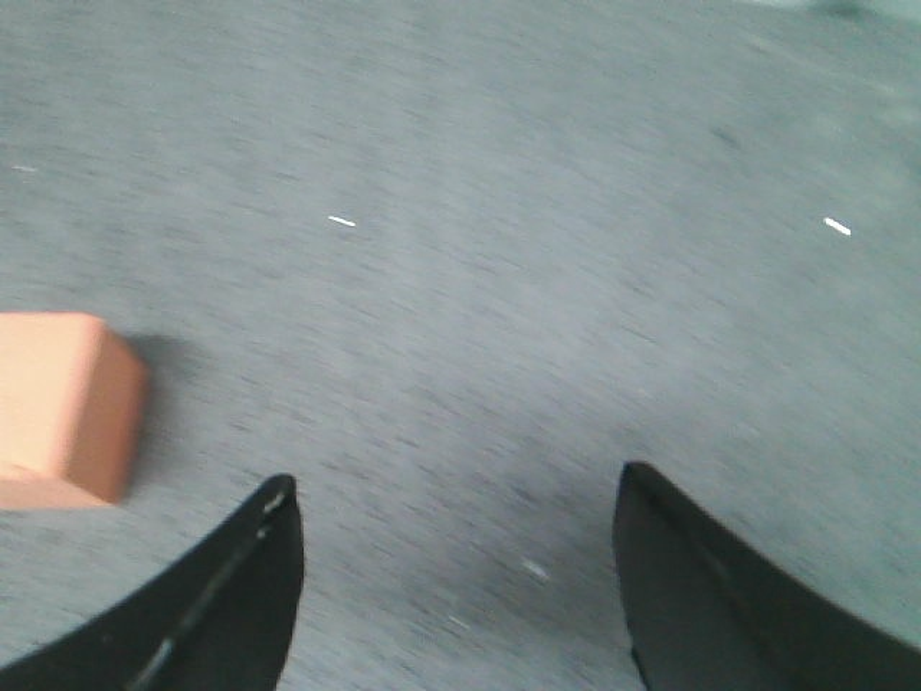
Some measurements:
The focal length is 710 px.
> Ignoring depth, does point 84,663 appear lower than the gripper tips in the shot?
Yes
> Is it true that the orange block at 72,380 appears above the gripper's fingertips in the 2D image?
Yes
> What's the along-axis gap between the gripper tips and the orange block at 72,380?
Approx. 133 millimetres
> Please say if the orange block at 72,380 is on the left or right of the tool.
Left
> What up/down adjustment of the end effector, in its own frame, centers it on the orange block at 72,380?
36 millimetres down
